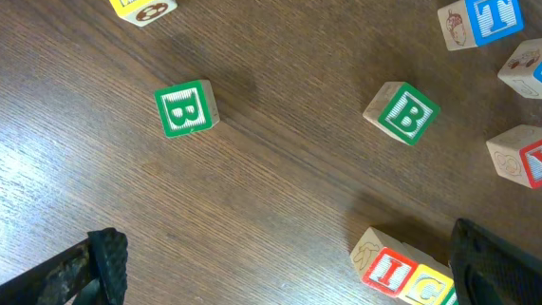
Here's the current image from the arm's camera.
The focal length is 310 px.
how should u move the fingers to reach the block at 540,71 (side, height, depth)
A: 16 cm left, 2 cm down, 12 cm forward
B: 16 cm right, 2 cm down, 12 cm forward
C: 16 cm right, 2 cm up, 12 cm forward
D: 16 cm left, 2 cm up, 12 cm forward

C

How far across, left or right, is the wooden cube at 528,149 from the jaws?
A: 16 cm left
B: 16 cm right

B

Please estimate how far the wooden cube at 528,149 lies ahead of the gripper tips along its pointing axis.
A: 5 cm
B: 10 cm
C: 21 cm

B

